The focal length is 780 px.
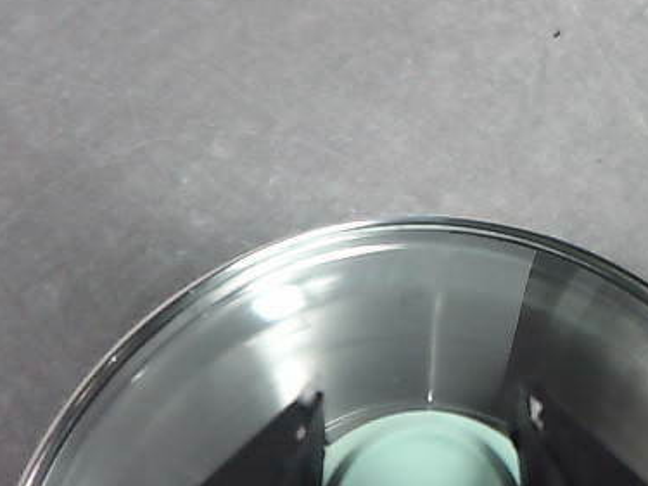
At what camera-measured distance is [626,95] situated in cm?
39.0

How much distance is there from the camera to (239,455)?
0.101 metres

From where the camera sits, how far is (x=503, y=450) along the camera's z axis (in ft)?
0.375

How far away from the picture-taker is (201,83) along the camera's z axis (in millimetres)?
424

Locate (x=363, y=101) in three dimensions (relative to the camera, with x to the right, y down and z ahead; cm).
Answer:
(2.1, -7.4, 40.7)

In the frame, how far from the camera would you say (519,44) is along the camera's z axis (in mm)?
418

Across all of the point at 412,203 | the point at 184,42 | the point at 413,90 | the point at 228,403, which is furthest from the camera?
the point at 184,42

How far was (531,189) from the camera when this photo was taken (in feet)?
1.201

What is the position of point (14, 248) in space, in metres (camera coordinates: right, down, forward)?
(-0.139, 0.002, 0.379)

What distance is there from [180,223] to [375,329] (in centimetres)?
20.1

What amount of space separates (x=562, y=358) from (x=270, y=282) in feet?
0.240

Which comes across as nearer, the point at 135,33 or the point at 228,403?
the point at 228,403

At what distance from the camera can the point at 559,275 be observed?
18.6 cm

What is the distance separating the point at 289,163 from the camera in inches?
15.35

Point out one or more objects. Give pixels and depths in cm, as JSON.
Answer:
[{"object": "lid", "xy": [375, 326], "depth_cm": 19.4}]

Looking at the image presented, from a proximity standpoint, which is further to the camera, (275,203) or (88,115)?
(88,115)

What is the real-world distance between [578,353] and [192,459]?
9.2 centimetres

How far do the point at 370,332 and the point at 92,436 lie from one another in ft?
0.215
